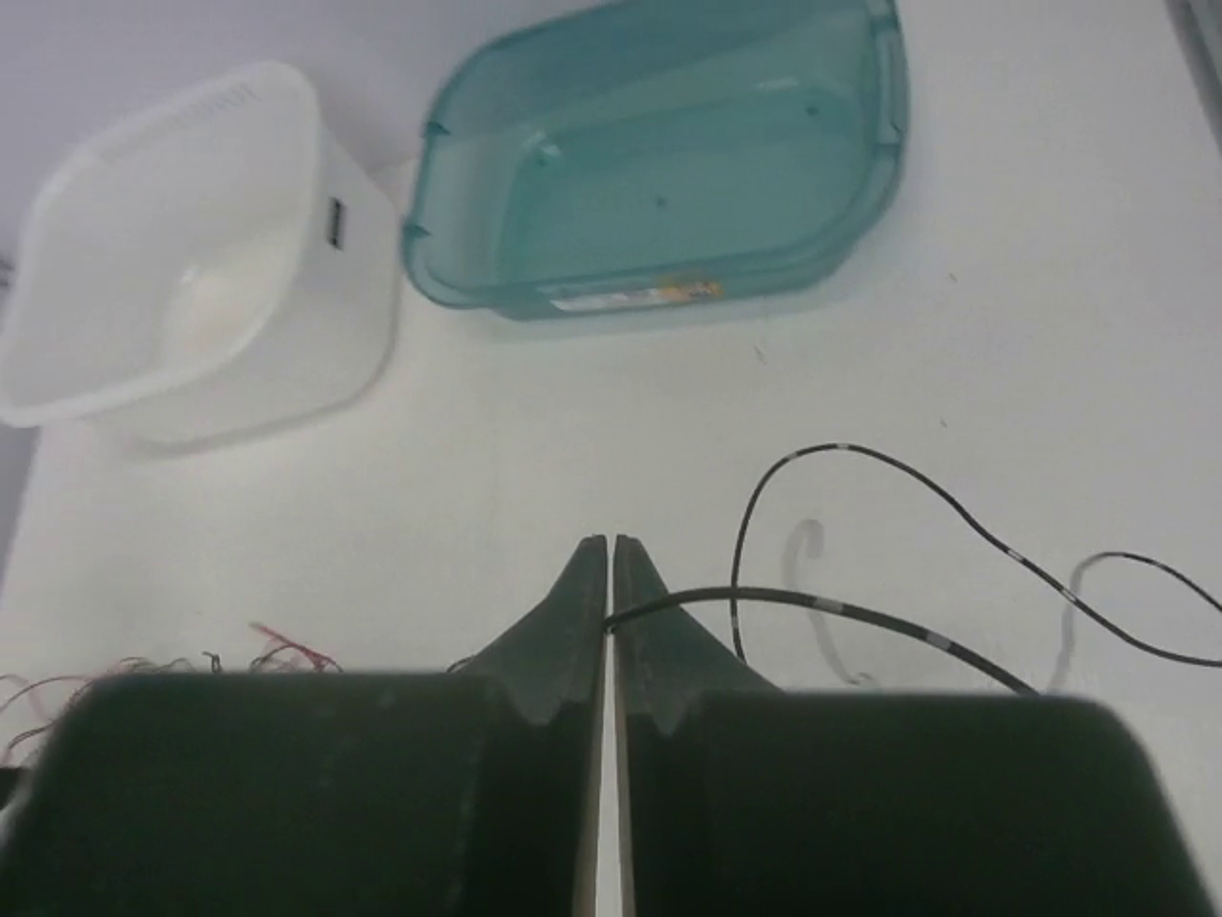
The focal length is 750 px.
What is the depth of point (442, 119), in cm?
62.2
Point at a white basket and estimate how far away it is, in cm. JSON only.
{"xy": [205, 287], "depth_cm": 79.4}
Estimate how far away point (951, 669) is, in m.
0.437
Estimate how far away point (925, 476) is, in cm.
47.6
